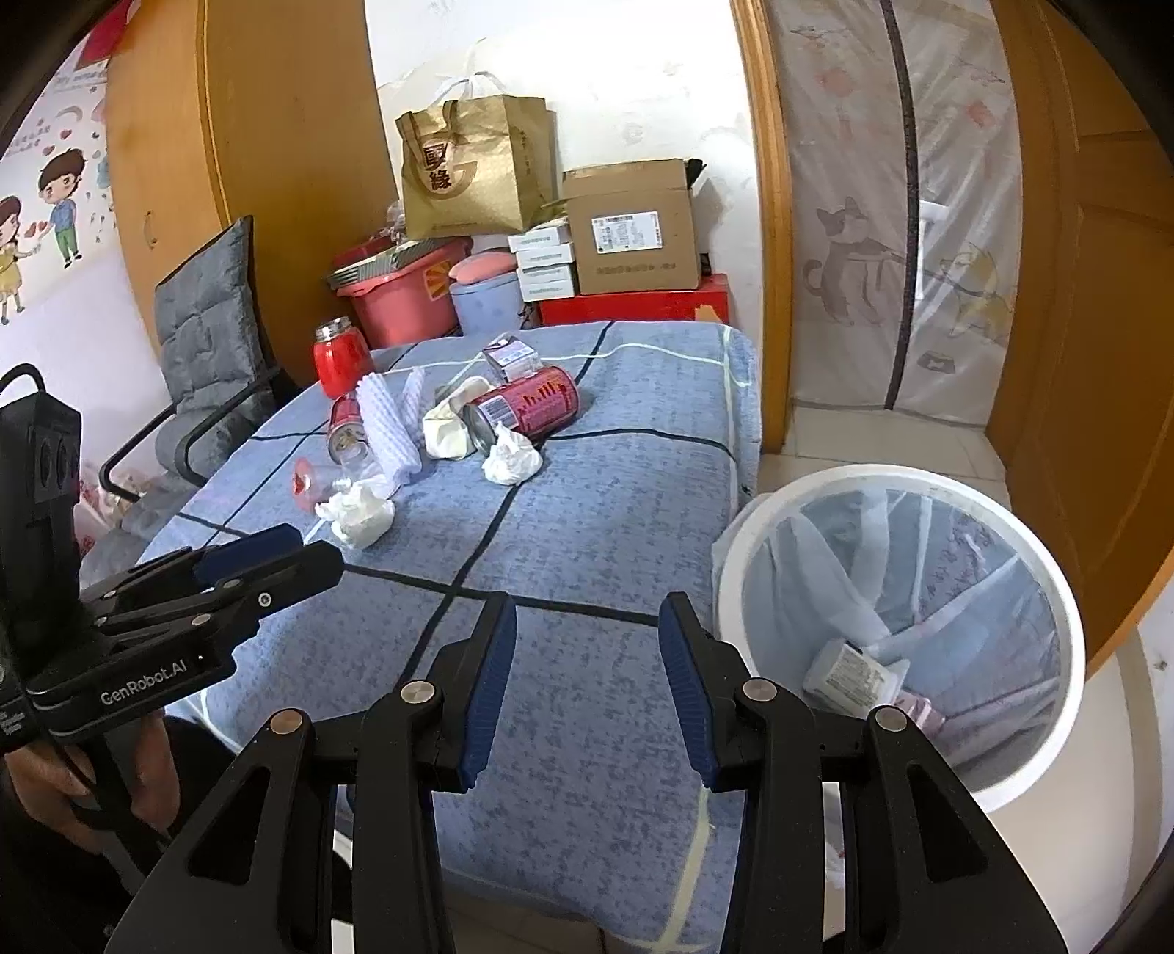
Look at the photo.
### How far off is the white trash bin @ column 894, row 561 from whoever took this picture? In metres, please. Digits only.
0.291

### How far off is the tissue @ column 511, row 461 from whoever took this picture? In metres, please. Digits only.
0.309

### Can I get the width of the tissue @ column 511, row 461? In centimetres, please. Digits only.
3.7

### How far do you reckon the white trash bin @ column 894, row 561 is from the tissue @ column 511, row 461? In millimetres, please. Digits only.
304

